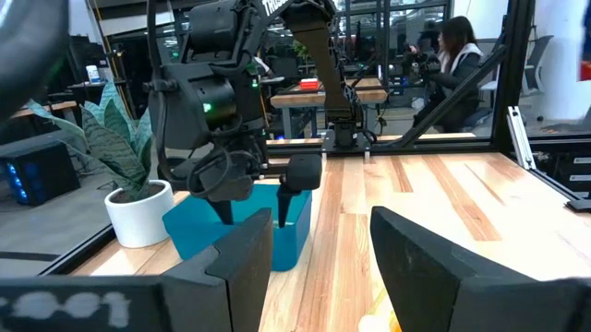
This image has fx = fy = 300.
I need to know whether the white plant pot near (138, 214) is less than 0.9 m from the hand's fingertips.
Yes
